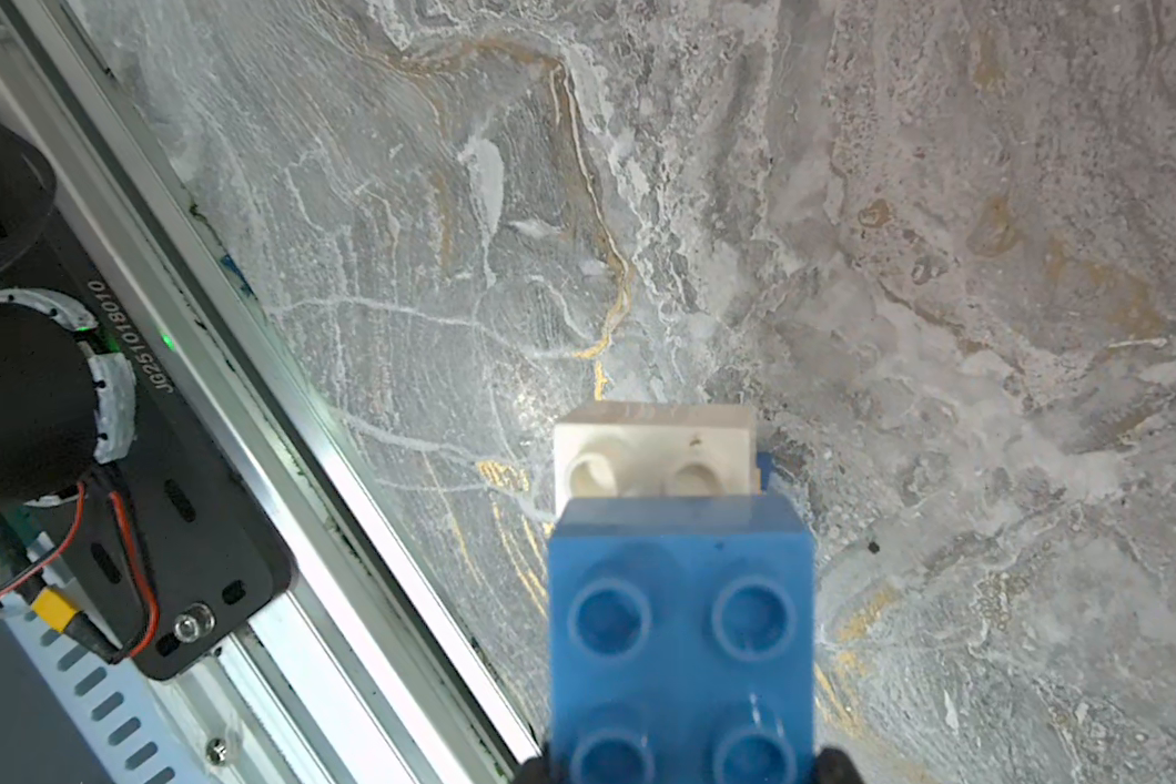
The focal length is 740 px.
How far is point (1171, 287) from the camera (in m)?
0.21
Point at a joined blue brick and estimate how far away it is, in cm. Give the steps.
Position in the image: (676, 580)
Opposite edges: (556, 772), (809, 771)
Size in the image = √((809 - 556)² + (772 - 771)²) = 253 px
Actual size ≈ 2.8 cm
Distance = focal length × actual size / size in the image = 740 × 2.8 / 253 = 8.2 cm
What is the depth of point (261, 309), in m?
0.25
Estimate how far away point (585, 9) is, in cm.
22.4
